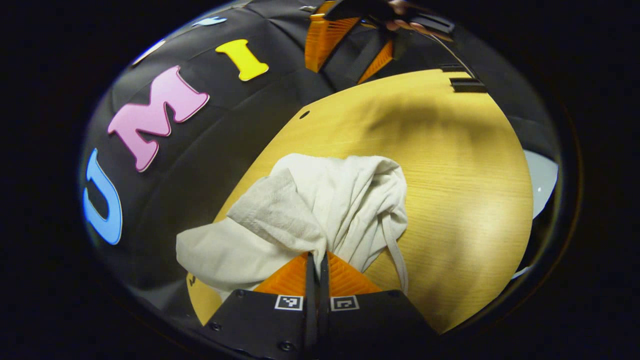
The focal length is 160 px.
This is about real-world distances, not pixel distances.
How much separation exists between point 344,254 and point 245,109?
0.62 meters

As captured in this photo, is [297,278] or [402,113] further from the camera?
[402,113]

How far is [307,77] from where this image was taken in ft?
2.29

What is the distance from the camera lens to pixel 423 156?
0.18 m

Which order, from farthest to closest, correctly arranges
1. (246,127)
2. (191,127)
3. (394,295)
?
(246,127)
(191,127)
(394,295)

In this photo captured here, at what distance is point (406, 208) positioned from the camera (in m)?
0.16

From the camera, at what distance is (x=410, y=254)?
122 millimetres

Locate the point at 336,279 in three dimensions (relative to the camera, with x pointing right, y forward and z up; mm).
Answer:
(11, 89, -74)

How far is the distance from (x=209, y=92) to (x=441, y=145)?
0.67 m

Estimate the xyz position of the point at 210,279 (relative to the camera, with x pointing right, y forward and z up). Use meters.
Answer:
(-0.122, 0.114, -0.123)

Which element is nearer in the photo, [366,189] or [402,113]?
[366,189]

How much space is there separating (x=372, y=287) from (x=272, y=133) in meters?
0.66

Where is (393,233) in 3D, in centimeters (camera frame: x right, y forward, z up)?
(7.0, 13.4, -5.4)

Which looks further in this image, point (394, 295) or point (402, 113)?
point (402, 113)

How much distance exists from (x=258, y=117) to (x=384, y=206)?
604 mm

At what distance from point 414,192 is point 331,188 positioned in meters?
0.10

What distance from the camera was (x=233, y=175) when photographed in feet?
1.72

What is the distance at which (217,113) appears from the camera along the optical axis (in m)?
0.43

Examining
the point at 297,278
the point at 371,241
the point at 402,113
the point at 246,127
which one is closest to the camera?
the point at 297,278

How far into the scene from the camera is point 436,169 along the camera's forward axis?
15.7cm

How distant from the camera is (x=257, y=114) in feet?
1.79

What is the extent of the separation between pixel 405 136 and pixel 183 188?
1.965 feet

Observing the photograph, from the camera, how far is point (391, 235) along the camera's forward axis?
0.432 feet
